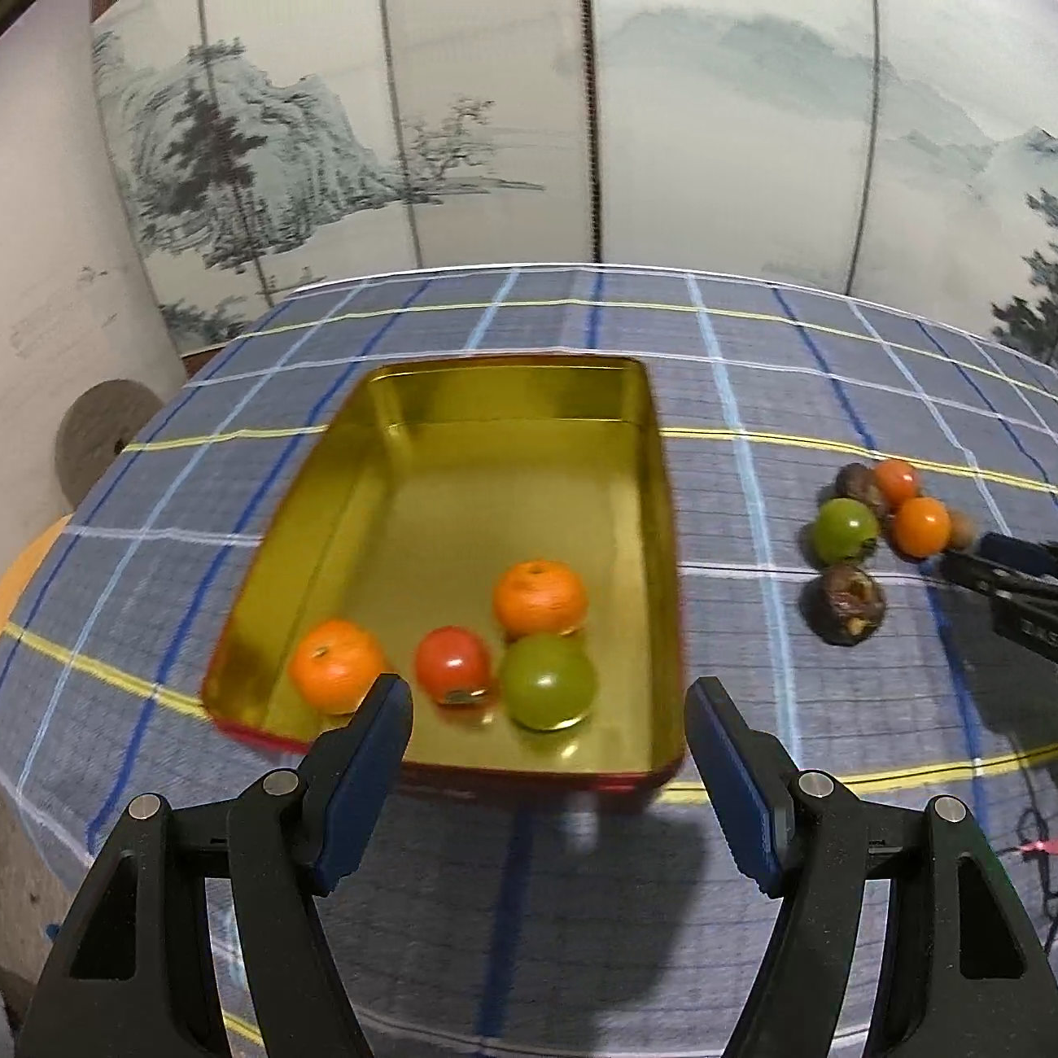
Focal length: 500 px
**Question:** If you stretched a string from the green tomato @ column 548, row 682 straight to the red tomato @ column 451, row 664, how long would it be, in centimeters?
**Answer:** 3.9 cm.

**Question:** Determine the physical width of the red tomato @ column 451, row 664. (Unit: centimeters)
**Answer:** 3.0 cm.

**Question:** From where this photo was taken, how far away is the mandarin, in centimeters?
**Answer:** 18.0 cm.

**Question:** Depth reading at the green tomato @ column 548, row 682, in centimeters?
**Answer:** 17.3 cm.

